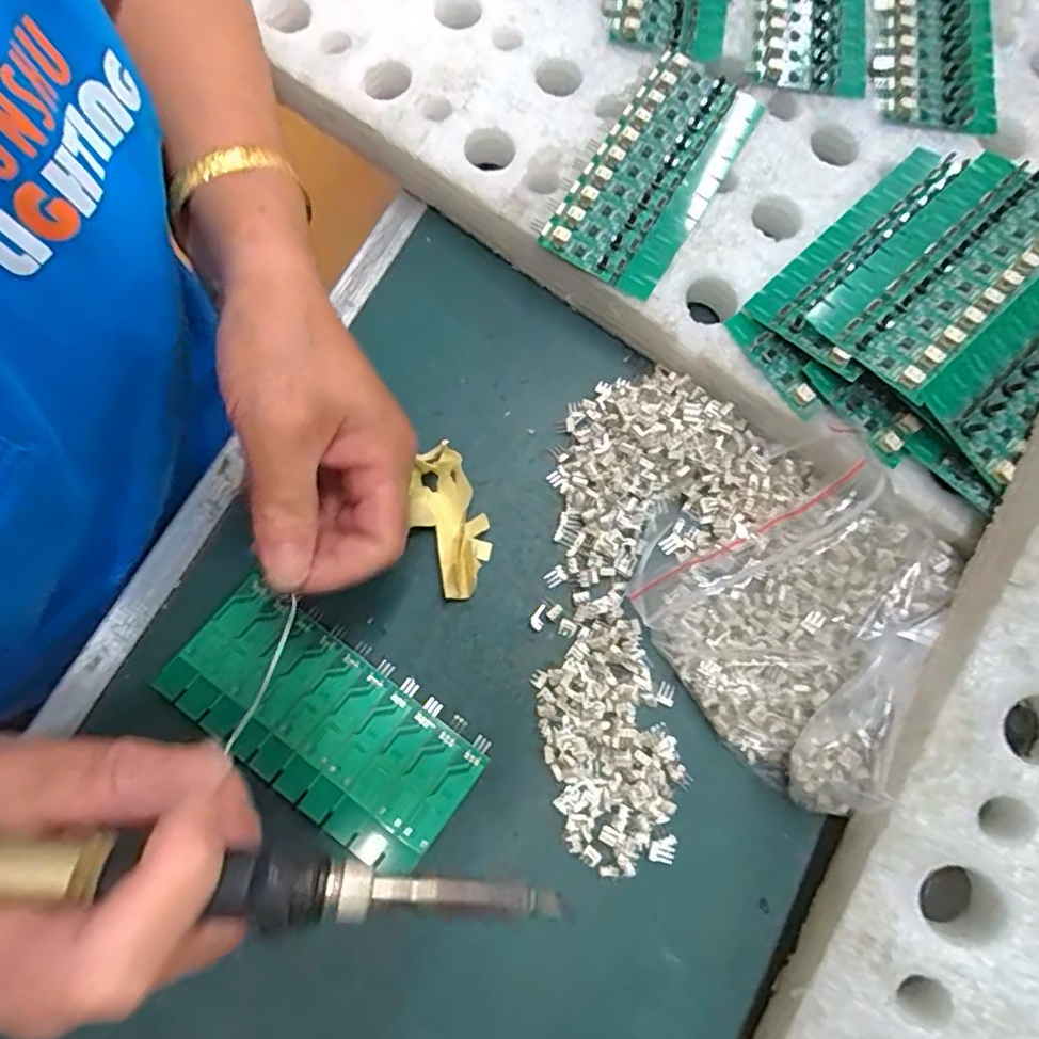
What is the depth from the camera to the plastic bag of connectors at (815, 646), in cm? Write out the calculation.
Edge pixels: (650, 526), (883, 802)
Actual span across the view ~ 16.2 cm
Apparent span = sqrt((883 - 650)**2 + (802 - 526)**2) = 361 px
Focal length ~ 650 px
Distance = focal length * actual span / apparent span = 650 * 16.2 / 361 = 29.2 cm
